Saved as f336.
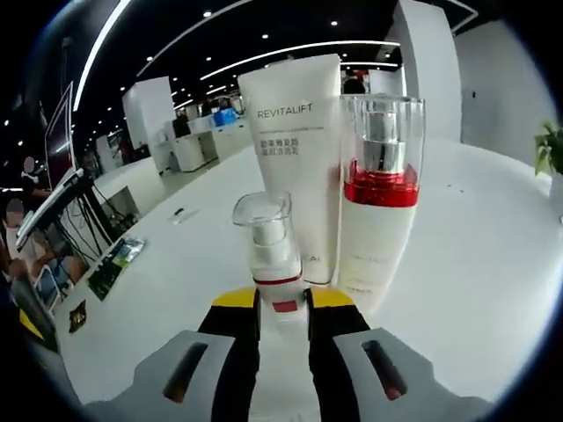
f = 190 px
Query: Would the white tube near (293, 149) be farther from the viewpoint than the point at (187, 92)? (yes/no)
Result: no
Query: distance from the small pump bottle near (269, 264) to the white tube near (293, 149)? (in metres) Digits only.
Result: 0.059
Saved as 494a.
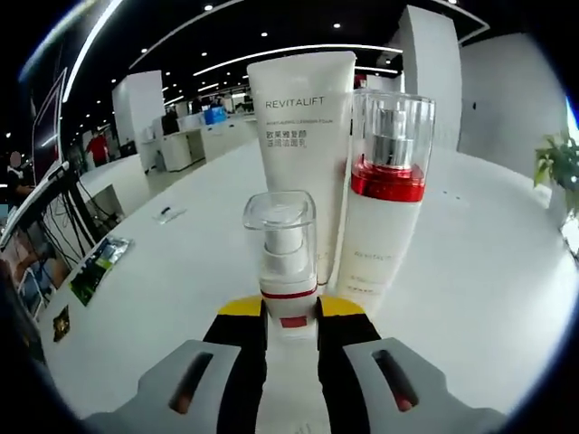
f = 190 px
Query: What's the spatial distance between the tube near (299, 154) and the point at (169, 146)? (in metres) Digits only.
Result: 3.715
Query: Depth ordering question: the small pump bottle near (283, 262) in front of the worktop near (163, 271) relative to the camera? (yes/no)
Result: yes
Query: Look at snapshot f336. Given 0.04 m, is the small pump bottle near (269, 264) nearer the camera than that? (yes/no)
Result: no
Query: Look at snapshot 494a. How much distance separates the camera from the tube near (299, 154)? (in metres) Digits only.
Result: 0.095
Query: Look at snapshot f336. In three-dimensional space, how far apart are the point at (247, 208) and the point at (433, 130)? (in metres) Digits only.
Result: 2.633
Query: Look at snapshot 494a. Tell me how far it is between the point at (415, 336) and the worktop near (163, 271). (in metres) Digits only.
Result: 0.291
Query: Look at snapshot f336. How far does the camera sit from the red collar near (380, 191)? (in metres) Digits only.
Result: 0.073
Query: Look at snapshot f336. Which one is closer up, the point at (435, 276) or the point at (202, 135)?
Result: point at (435, 276)
